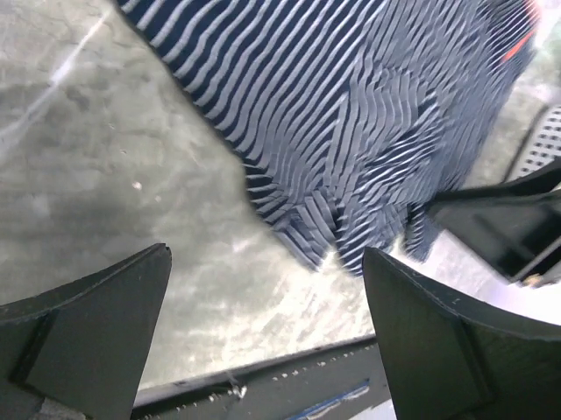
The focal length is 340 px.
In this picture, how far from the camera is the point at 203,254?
Somewhere near 7.0 inches.
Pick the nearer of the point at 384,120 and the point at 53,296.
That would be the point at 53,296.
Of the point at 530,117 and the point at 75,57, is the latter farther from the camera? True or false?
false
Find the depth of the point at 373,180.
Estimated at 9.3 inches.
